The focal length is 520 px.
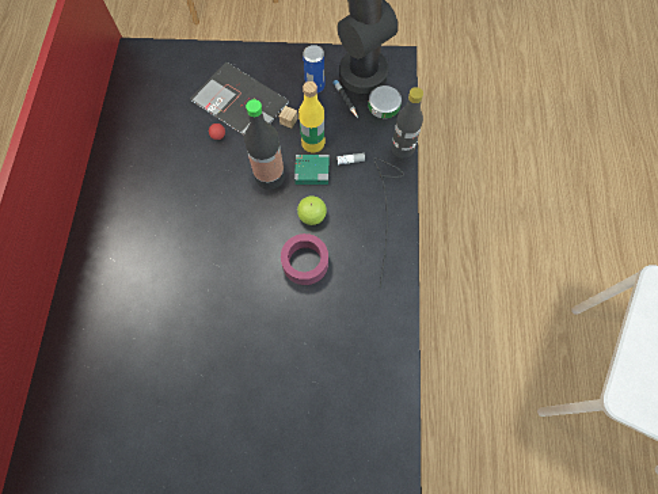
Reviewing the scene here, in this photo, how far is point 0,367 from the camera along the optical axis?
40.53 inches

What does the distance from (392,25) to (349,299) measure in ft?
2.167

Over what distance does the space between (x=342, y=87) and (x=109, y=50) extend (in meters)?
0.658

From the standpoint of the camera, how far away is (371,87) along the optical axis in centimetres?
136.8

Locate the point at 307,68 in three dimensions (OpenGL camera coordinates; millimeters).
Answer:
(-56, 456, -1305)

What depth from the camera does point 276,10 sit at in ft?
7.701

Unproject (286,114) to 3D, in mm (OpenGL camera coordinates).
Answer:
(-110, 345, -1332)

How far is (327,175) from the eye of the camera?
1.278m

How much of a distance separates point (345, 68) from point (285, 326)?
2.315 feet

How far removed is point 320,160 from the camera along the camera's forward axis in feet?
4.239

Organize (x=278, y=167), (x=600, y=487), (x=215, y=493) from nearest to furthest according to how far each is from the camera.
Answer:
(x=215, y=493), (x=278, y=167), (x=600, y=487)

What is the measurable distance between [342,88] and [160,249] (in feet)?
2.086

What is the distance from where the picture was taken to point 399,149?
4.246 ft

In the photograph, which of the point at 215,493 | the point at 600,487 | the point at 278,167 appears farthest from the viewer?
the point at 600,487

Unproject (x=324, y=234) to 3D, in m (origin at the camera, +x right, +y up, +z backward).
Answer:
(-0.011, 0.032, -1.256)

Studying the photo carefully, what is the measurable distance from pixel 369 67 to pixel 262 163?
0.409 metres

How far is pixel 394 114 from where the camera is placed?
1359 millimetres

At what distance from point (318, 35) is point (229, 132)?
1.158 meters

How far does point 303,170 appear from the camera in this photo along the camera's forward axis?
128.3cm

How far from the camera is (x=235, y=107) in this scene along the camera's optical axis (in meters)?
1.371

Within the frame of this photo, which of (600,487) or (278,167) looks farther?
(600,487)

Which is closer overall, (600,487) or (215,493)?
(215,493)
